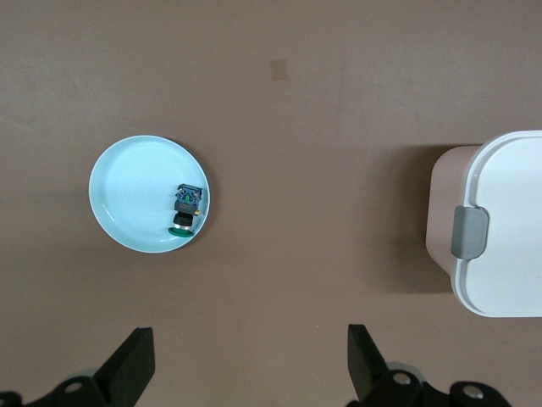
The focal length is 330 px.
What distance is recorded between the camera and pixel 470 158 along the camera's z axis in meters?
0.394

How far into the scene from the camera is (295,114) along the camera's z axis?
506mm

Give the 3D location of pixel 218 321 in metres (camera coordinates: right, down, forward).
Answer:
(-0.098, 0.202, 0.577)

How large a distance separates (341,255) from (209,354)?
0.297 m

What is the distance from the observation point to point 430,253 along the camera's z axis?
1.728ft

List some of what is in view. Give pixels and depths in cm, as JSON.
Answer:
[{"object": "blue-green switch", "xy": [187, 208], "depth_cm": 50.0}, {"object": "blue plate", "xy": [127, 200], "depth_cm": 52.4}]

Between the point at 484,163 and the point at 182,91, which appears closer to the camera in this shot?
the point at 484,163

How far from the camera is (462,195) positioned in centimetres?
39.1

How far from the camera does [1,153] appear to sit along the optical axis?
0.504 m

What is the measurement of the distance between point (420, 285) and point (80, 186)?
1.945 ft

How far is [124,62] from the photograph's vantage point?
0.481m

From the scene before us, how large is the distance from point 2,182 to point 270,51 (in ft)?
1.531

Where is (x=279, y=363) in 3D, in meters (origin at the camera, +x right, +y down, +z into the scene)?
(0.010, 0.286, 0.599)

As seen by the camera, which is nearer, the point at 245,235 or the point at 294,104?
the point at 294,104

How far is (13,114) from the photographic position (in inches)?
19.38

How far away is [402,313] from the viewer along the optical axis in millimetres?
586

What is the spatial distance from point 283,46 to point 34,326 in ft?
2.059
